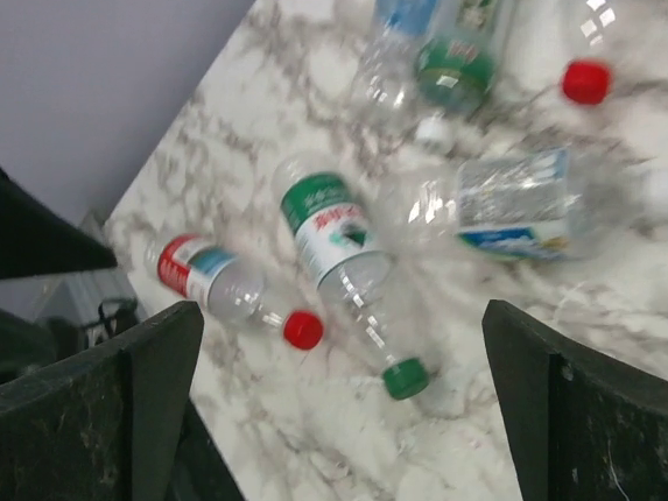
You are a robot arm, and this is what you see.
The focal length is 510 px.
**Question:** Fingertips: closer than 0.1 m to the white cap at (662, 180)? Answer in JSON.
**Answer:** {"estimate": false}

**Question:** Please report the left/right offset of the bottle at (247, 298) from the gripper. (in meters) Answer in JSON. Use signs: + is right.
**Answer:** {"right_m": -0.095}

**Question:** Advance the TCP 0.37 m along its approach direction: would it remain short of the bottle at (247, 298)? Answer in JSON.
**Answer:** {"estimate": false}

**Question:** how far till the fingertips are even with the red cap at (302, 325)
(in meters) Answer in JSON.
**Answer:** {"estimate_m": 0.131}

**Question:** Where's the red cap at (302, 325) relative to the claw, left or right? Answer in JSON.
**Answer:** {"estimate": "left"}

